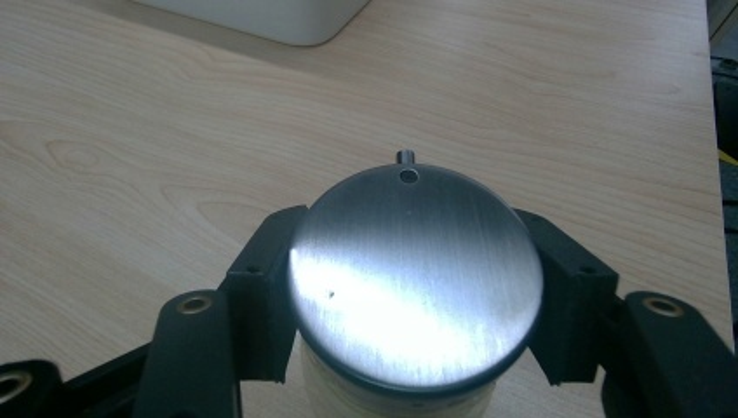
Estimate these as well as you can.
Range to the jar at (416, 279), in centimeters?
Approx. 6.1 centimeters.
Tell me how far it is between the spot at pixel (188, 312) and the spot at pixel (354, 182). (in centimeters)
Approx. 3.7 centimeters.
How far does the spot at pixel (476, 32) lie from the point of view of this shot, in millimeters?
Approx. 313 millimeters.
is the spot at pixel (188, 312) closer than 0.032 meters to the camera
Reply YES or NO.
NO.
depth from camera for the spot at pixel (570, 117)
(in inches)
Approx. 9.9 inches.
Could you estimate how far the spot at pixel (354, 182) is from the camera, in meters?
Approx. 0.073 meters.
